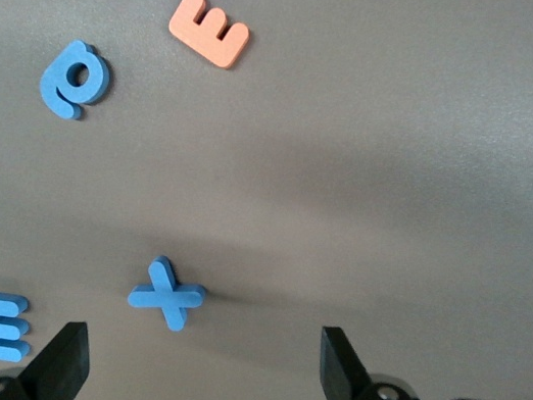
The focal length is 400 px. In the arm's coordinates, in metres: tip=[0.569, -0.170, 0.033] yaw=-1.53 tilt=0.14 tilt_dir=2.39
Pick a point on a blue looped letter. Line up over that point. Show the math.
Blue looped letter: pixel (61, 94)
Going straight down, the gripper lands at: (217, 301)
Error right in the image ~ -0.071 m
Error up in the image ~ 0.105 m
Image right, in the arm's axes = (cos(yaw), sin(yaw)) = (cos(-1.53), sin(-1.53)) = (0.041, -0.999)
Image up, in the arm's axes = (-sin(yaw), cos(yaw)) = (0.999, 0.041)
Move = error right * image right + error up * image up = -0.071 * (0.041, -0.999) + 0.105 * (0.999, 0.041) = (0.102, 0.075) m
Target = tip + move = (0.569, -0.170) + (0.102, 0.075) = (0.671, -0.095) m
Length of the move = sqrt(0.102**2 + 0.075**2) = 0.127 m
Lined up already (within 0.02 m)? 0.127 >= 0.02, so no
